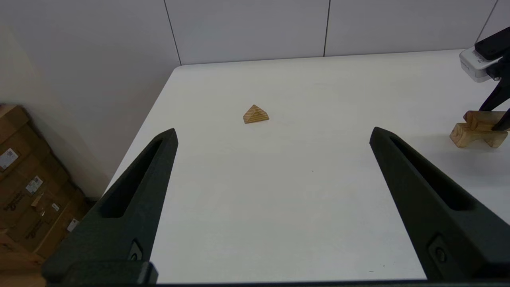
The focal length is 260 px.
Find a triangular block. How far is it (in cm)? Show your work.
Location: (255, 114)
Opposite edges: (243, 115), (265, 111)
Apparent span = sqrt((265 - 243)**2 + (115 - 111)**2) = 22 px
True span ~ 4.2 cm
Distance from the camera = focal length * true span / apparent span = 260 * 4.2 / 22 = 49.6 cm
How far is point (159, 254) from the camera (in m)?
0.30
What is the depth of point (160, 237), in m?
0.32
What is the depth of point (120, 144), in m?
0.93
